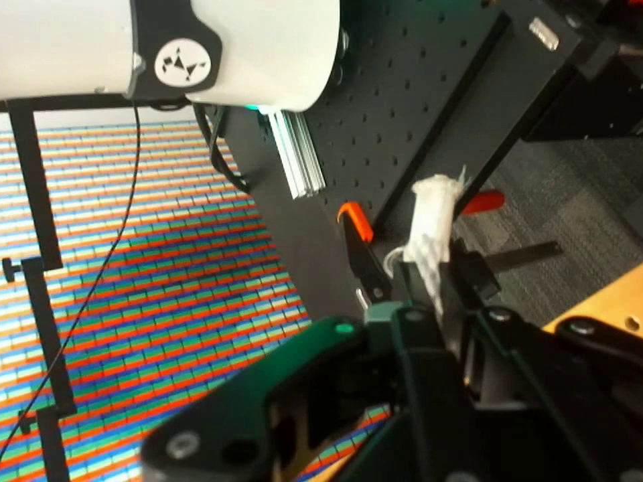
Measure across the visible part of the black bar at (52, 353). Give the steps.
Actual size ≈ 24.7 cm
Opposite edges: (31, 257), (66, 414)
Size in the image = √((66 − 31)² + (414 − 257)²) = 161 px
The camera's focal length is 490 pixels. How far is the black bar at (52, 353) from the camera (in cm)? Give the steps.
Depth = focal length × actual size / size in the image = 490 × 24.7 / 161 = 75.2 cm
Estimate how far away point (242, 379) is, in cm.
10.1
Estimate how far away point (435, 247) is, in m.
0.172
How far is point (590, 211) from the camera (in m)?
1.097
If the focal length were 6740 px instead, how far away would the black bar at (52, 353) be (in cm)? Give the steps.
Depth = focal length × actual size / size in the image = 6740 × 24.7 / 161 = 1034.0 cm
